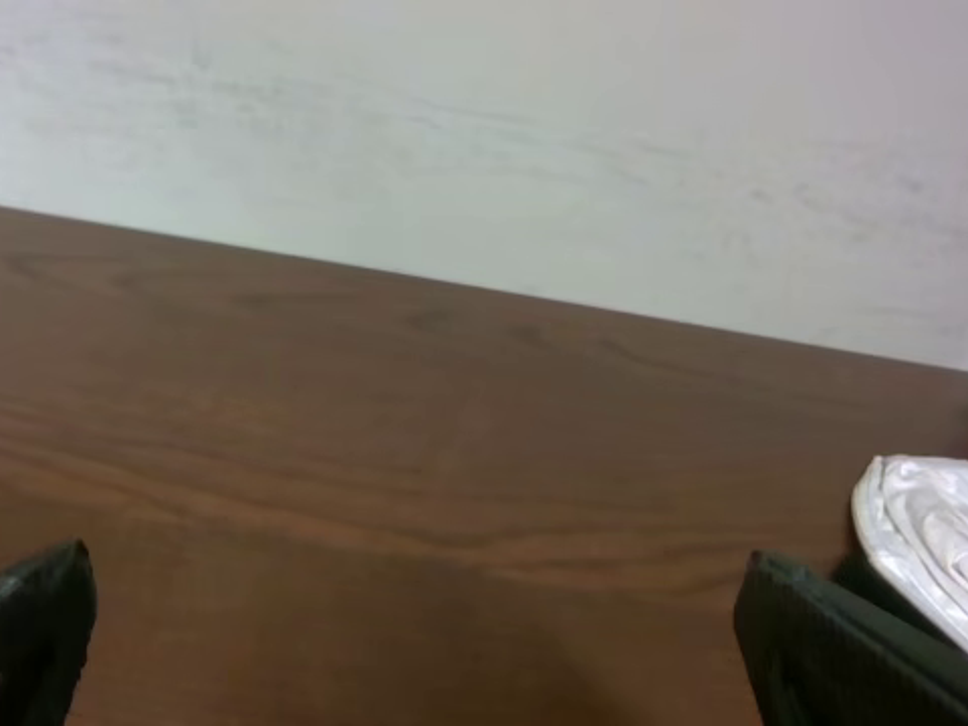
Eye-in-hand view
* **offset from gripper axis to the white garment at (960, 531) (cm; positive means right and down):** +30.1, +16.4
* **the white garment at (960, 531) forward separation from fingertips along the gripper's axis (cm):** 21.8
